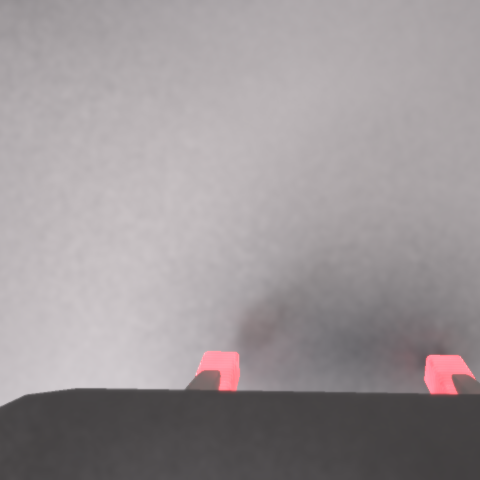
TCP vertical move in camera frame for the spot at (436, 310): up
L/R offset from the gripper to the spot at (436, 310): right by 1.2 inches
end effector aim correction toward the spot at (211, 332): left by 1.4 inches, up by 0.2 inches
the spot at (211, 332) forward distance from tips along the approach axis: 0.4 inches
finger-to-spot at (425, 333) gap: 1.1 inches
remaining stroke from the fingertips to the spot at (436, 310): 0.3 inches
